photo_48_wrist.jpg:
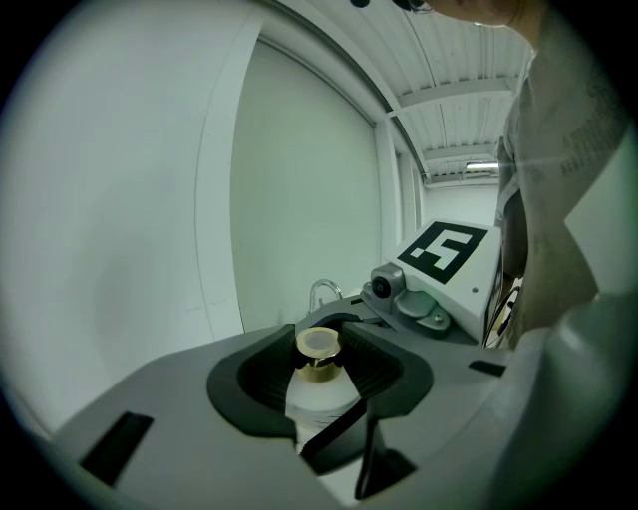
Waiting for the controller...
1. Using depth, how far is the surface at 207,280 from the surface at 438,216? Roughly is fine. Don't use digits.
five hundred seventeen centimetres
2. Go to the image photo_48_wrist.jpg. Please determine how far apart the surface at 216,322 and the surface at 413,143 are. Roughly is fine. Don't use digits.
three hundred twenty-three centimetres
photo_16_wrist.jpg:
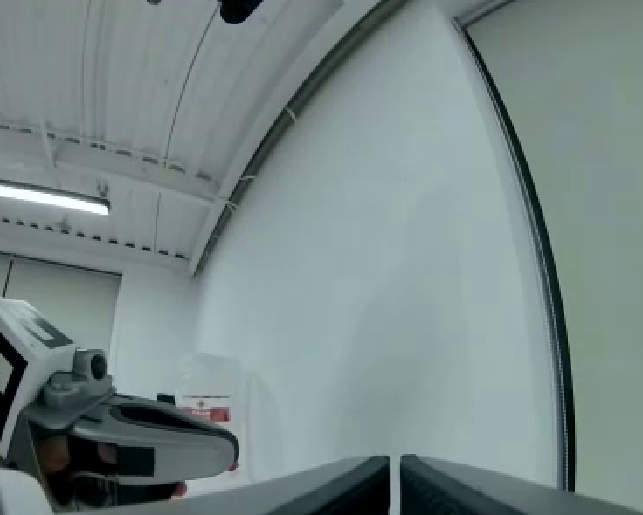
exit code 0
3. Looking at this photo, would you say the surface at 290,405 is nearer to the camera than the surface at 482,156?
no
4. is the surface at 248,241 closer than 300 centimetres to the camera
yes
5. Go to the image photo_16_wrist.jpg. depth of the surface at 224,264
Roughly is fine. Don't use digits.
two hundred thirty-seven centimetres
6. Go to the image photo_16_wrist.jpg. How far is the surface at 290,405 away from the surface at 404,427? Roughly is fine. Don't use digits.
forty-six centimetres
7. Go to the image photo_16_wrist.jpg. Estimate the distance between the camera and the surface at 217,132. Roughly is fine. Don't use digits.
two hundred seven centimetres
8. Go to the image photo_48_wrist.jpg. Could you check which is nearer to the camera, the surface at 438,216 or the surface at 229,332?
the surface at 229,332
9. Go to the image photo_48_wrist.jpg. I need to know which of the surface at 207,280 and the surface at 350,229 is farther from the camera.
the surface at 350,229
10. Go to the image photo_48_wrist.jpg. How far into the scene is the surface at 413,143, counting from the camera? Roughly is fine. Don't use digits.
one hundred ninety-seven centimetres
